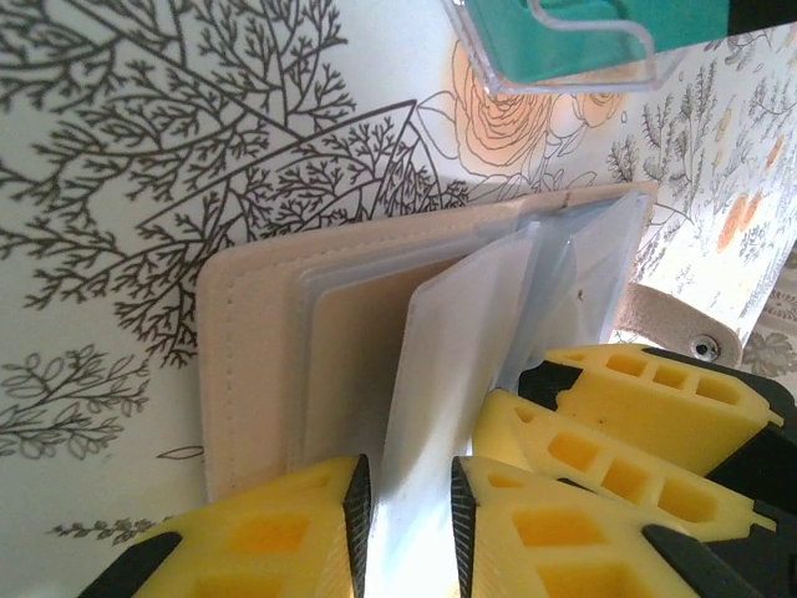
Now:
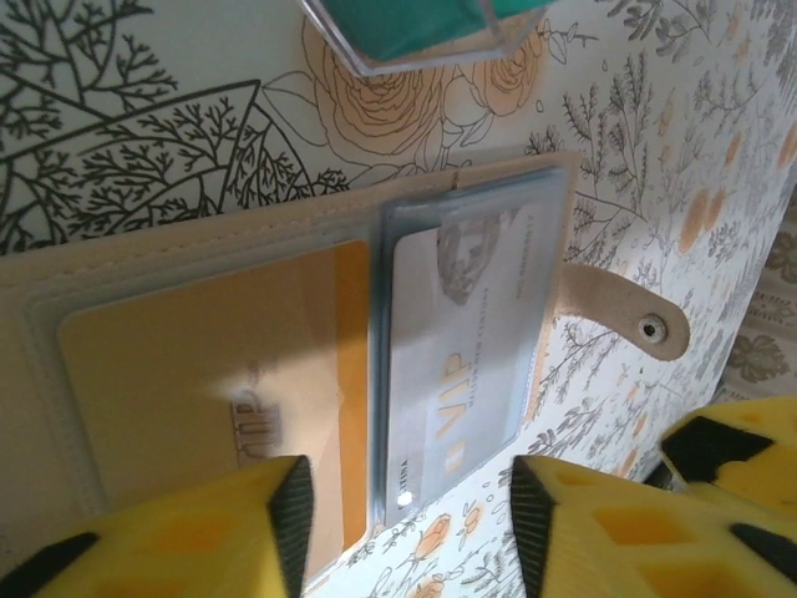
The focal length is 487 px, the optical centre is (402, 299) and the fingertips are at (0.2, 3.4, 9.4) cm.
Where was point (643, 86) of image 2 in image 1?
[709, 94]
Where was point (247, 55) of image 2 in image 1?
[409, 77]
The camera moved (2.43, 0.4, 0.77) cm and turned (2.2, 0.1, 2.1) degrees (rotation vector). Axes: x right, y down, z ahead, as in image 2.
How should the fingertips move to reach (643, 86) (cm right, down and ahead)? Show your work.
In image 1: (709, 94)
Lens distortion: small
Without the rotation = (709, 94) rotated by (-2.2, -0.1, -2.1) degrees = (696, 105)
Disparity in x = 696 − 643 = 53 px
Pixels from centre = 696 − 402 = 294 px
Depth = (focal length × move right − pixels from centre × move ahead) / disparity = (487 × 2.43 − 294 × 0.77) / 53 = (1183.41 − 226.38) / 53 = 957.03 / 53 = 18.1 cm
Right of the camera ≈ 9.1 cm
Down from the camera ≈ -8.0 cm
Offset = (right, down, depth) − fingertips = (9.1, -8.0, 18.1) − (0.2, 3.4, 9.4) = (8.9, -11.4, 8.7) cm
If I closed now, would that point be between the fingertips? no
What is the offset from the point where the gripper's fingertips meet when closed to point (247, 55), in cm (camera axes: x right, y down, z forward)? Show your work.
In image 1: (409, 77)
Lens distortion: small
Without the rotation = (409, 77) rotated by (-2.2, -0.1, -2.1) degrees = (400, 99)
Disparity in x = 400 − 247 = 153 px
Pixels from centre = 400 − 402 = -2 px
Depth = (focal length × move right − pixels from centre × move ahead) / disparity = (487 × 2.43 − (-2) × 0.77) / 153 = (1183.41 − (-1.54)) / 153 = 1184.95 / 153 = 7.7 cm
Right of the camera = (x − centre x) × depth / focal length = (247 − 402) × 7.7 / 487 = -2.5 cm
Down from the camera = (y − centre y) × depth / focal length = (55 − 299) × 7.7 / 487 = -3.9 cm
Offset = (right, down, depth) − fingertips = (-2.5, -3.9, 7.7) − (0.2, 3.4, 9.4) = (-2.7, -7.3, -1.7) cm
If I closed now, would that point be between the fingertips? no
